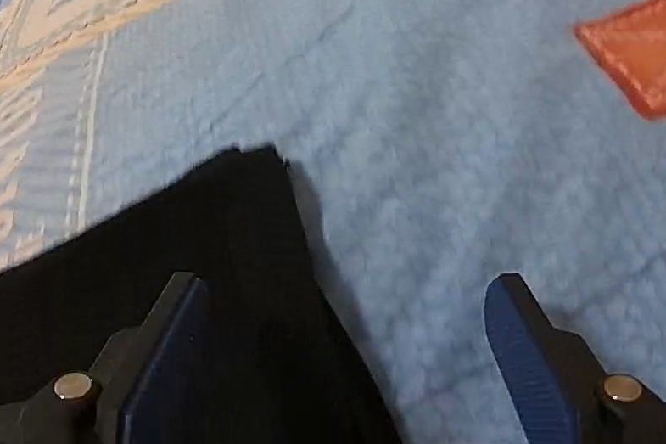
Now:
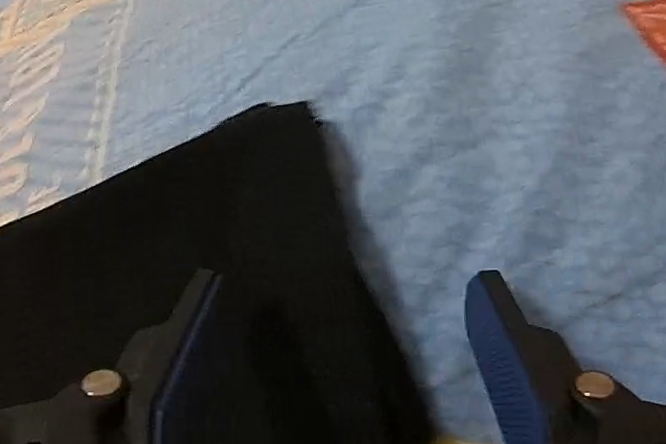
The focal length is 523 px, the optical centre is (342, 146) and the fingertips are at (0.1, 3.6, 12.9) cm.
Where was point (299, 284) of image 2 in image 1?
[271, 321]
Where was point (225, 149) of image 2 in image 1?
[199, 192]
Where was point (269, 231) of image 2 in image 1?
[242, 272]
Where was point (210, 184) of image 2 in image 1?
[186, 229]
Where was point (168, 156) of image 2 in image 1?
[146, 202]
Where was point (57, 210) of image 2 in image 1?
[44, 256]
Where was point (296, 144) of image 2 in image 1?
[265, 187]
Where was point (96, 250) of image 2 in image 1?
[84, 296]
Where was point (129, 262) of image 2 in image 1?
[115, 306]
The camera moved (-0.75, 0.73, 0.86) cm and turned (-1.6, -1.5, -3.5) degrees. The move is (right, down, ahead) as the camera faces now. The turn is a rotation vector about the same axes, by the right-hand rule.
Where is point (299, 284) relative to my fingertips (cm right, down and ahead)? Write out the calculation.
In image 1: (271, 321)
Lens distortion: too large to triangulate
Depth by eye ≈ 13.3 cm
Right of the camera = (x - centre x) · depth / focal length = (299 - 342) · 13.3 / 523 = -1.1 cm
Down from the camera = (y - centre y) · depth / focal length = (284 - 146) · 13.3 / 523 = 3.5 cm
From the fingertips = (right, down, depth) - fingertips = (-1.1, 3.5, 13.3) - (0.1, 3.6, 12.9) = (-1.2, -0.1, 0.4) cm
Is that point where the fingertips would close? yes
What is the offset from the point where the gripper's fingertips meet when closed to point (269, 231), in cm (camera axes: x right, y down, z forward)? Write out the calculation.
In image 1: (242, 272)
Lens distortion: too large to triangulate
Depth by eye ≈ 14.4 cm
Right of the camera = (x - centre x) · depth / focal length = (269 - 342) · 14.4 / 523 = -2.0 cm
Down from the camera = (y - centre y) · depth / focal length = (231 - 146) · 14.4 / 523 = 2.3 cm
From the fingertips = (right, down, depth) - fingertips = (-2.0, 2.3, 14.4) - (0.1, 3.6, 12.9) = (-2.1, -1.3, 1.5) cm
Is that point where the fingertips would close? no
